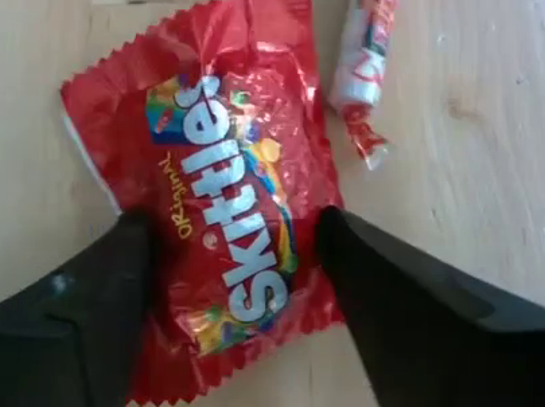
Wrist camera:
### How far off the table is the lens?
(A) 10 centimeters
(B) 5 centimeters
(A) 10 centimeters

